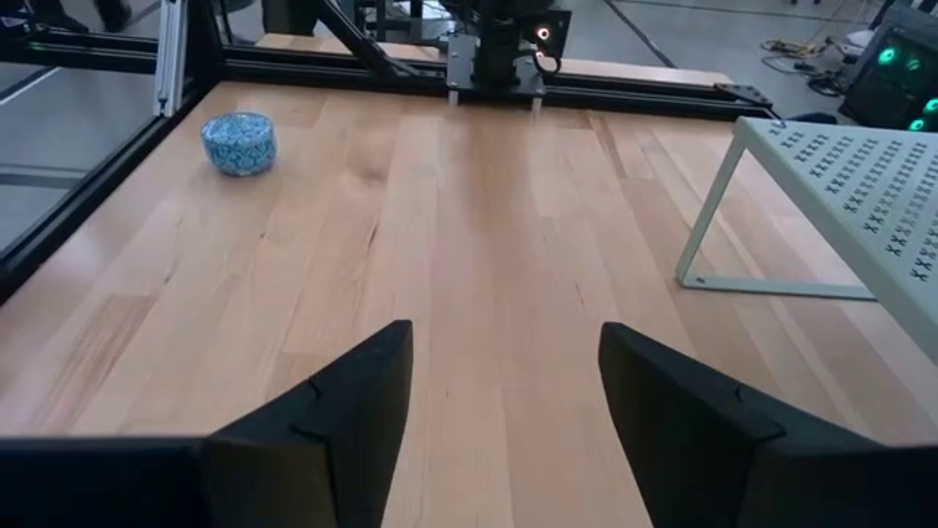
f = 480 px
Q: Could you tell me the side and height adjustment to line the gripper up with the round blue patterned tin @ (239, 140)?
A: left: 21.3 cm, up: 0.8 cm
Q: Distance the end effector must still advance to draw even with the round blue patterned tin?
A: 33.5 cm
